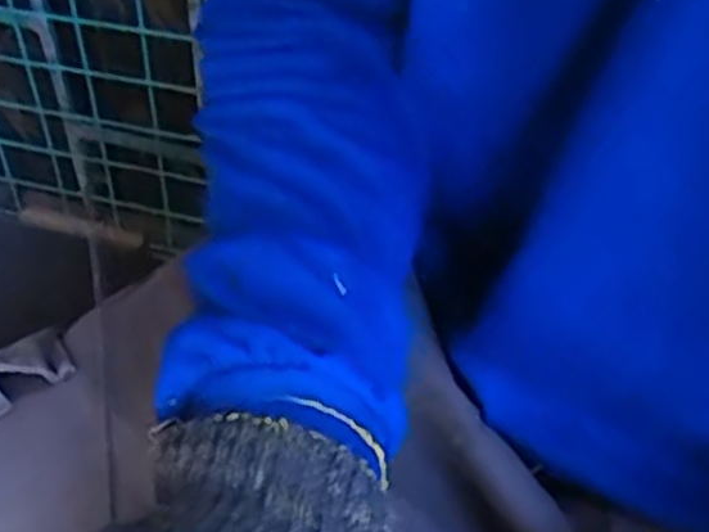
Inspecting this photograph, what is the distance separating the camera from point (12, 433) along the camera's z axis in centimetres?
35.1

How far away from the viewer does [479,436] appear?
15.30 inches

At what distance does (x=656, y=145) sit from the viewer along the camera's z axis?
0.255m

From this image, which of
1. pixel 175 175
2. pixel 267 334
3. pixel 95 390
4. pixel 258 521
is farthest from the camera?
pixel 175 175

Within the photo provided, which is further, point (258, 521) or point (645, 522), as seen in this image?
point (645, 522)

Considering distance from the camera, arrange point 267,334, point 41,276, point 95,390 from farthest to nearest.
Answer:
point 41,276 > point 95,390 > point 267,334

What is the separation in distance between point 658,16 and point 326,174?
0.118 meters

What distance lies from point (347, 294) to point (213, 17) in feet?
0.399

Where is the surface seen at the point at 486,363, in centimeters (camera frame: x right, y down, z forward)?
(5.1, 3.8, 37.4)

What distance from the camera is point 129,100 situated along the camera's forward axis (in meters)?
0.780

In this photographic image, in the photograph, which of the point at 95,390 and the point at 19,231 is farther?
the point at 19,231

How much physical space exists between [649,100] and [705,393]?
115mm

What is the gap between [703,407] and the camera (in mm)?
322

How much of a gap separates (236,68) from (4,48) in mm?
551

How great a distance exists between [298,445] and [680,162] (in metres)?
0.125

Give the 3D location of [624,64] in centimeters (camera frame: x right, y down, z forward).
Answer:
(6.7, -5.0, 23.9)

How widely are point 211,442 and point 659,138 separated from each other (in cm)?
14.4

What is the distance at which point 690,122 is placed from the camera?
0.244 m

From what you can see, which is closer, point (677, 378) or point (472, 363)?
point (677, 378)

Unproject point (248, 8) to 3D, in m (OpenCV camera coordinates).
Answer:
(-0.038, -0.092, 0.324)

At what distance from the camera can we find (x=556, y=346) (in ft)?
1.125

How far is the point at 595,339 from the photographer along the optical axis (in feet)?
1.070

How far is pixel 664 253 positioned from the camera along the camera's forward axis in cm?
28.1
